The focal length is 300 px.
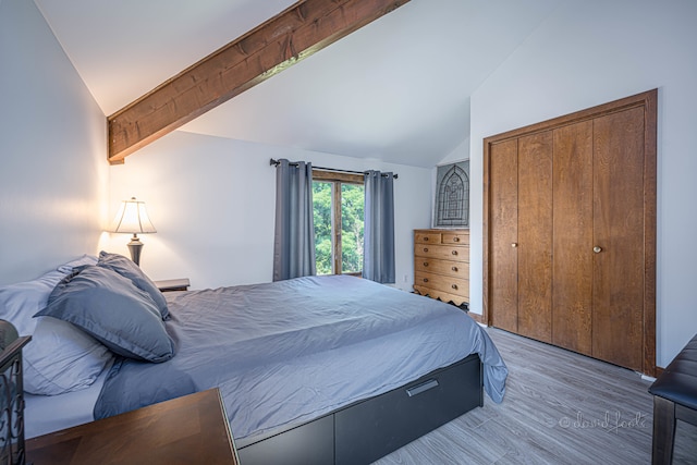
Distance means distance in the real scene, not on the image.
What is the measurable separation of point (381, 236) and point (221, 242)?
2.20 m

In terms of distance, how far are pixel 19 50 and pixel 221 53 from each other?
1.09 meters

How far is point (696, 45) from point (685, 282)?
163 centimetres

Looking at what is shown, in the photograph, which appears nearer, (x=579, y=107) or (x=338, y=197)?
(x=579, y=107)

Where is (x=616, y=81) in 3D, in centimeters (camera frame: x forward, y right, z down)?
(238, 215, -121)

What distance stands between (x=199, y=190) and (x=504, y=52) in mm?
3511

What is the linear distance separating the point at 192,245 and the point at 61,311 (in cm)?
236

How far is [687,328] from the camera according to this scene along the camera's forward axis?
2.07m

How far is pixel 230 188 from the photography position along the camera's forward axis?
136 inches

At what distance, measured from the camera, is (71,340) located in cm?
105

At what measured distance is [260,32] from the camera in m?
1.97

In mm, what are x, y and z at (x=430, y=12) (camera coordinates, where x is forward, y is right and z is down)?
(2504, 690, -1846)

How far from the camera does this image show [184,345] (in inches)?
51.7

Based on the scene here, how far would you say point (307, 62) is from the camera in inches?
107

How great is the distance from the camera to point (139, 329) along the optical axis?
114 centimetres

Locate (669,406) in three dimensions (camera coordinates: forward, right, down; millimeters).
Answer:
(1083, 1164, 633)

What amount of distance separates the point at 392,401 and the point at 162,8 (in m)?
2.40

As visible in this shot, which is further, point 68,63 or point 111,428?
point 68,63

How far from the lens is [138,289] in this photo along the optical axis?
1.53 metres

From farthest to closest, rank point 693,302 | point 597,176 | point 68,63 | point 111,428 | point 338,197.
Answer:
point 338,197
point 597,176
point 693,302
point 68,63
point 111,428

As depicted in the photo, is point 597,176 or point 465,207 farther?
point 465,207

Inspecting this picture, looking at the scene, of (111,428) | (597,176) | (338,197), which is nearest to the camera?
(111,428)

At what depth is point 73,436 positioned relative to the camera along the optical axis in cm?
72
